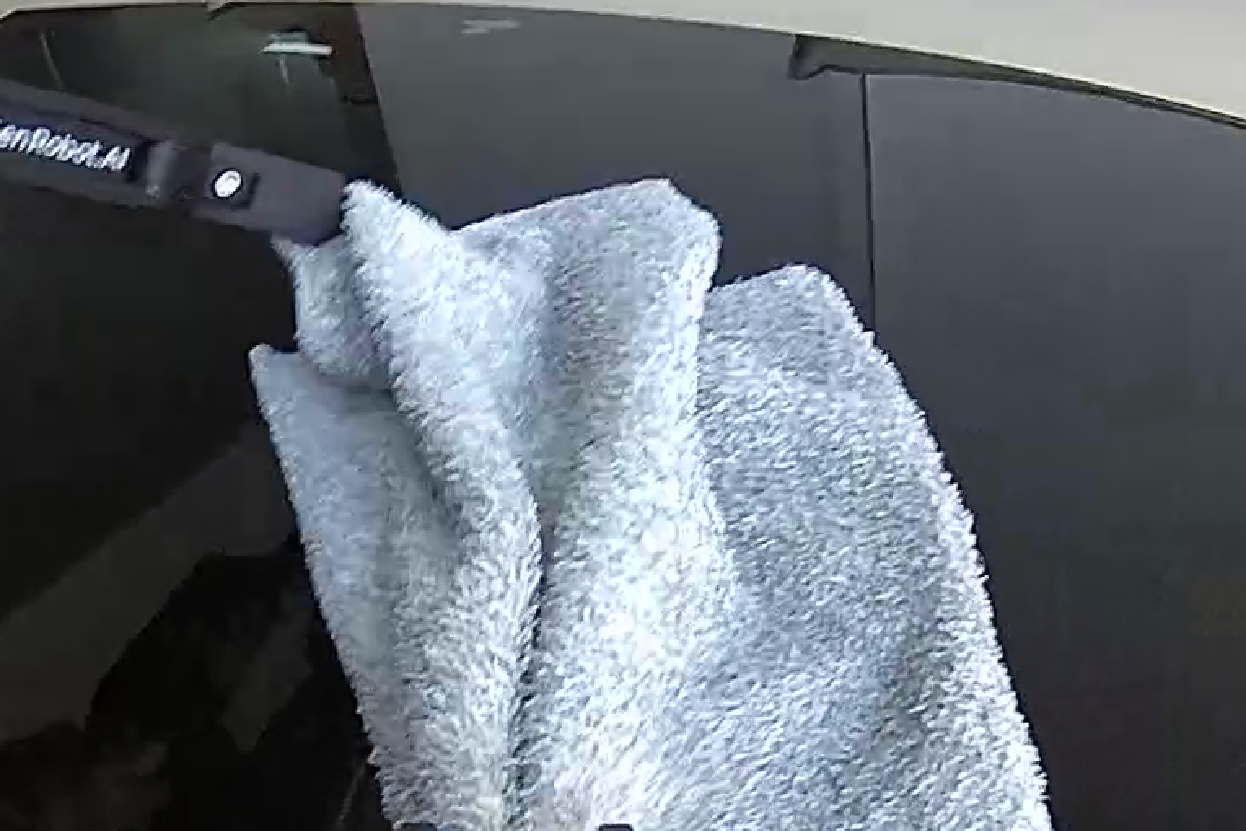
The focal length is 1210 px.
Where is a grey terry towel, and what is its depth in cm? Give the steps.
Location: (660, 554)
Endpoints: (366, 735), (981, 565)
Span in the image = √((981 − 366)² + (735 − 565)²) = 638 px
Actual span ≈ 11.8 cm
Distance = focal length × actual span / span in the image = 1210 × 11.8 / 638 = 22.4 cm
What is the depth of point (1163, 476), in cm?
24.3
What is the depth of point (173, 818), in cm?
23.0
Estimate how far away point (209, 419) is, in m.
0.337
